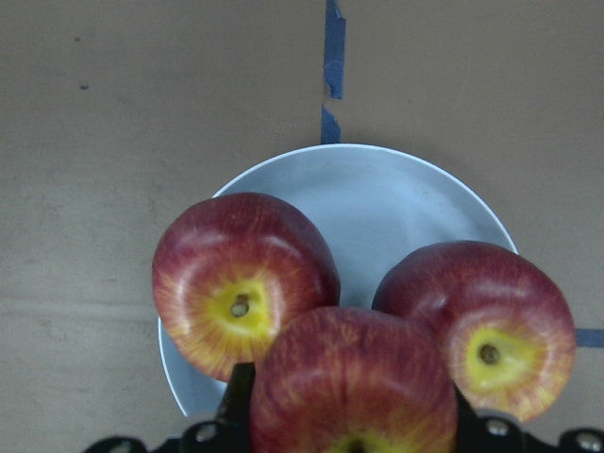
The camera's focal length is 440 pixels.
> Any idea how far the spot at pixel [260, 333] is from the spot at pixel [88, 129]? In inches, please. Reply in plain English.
Around 5.8 inches.
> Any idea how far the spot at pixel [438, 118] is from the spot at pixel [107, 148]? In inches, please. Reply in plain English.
Around 6.8 inches.
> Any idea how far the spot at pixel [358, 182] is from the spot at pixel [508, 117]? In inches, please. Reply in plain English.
Around 3.3 inches.
